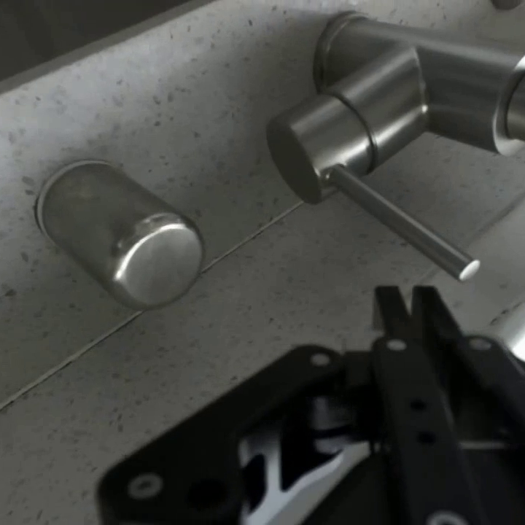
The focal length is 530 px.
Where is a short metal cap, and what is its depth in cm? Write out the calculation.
Position in the image: (112, 224)
Edge pixels: (86, 270), (154, 195)
Span in pixels = √((154 − 86)² + (270 − 195)²) = 101 px
True span ≈ 3.9 cm
Distance from the camera = focal length × true span ÷ span in pixels = 530 × 3.9 ÷ 101 = 20.5 cm
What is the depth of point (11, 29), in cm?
28.6
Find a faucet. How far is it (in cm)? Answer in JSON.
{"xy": [410, 81], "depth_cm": 24.7}
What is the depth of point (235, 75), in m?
0.27
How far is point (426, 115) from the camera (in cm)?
25.3
